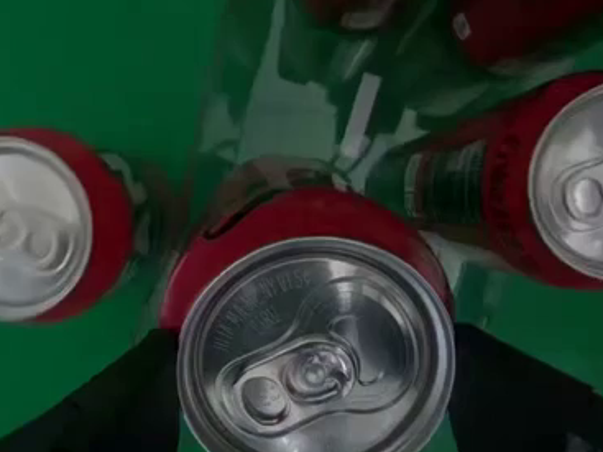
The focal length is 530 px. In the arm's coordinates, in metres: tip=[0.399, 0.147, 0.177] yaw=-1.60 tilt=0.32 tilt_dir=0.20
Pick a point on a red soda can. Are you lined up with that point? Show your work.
Red soda can: at (317, 364)
Spot straight below the gripper: (299, 354)
Error right in the picture ≈ 0.004 m
Error up in the picture ≈ 0.000 m
Picture right, in the arm's axes = (cos(yaw), sin(yaw)) = (cos(-1.60), sin(-1.60)) = (-0.029, -1.000)
Picture up, in the arm's axes = (-sin(yaw), cos(yaw)) = (1.000, -0.029)
Move = error right * picture right + error up * picture up = 0.004 * (-0.029, -1.000) + 0.000 * (1.000, -0.029) = (0.000, -0.004) m
New position = tip + move = (0.399, 0.147) + (0.000, -0.004) = (0.399, 0.143) m
Distance to move = sqrt(0.000^2 + (-0.004)^2) = 0.004 m
Lined up (within 0.02 m)? 0.004 < 0.02, so yes
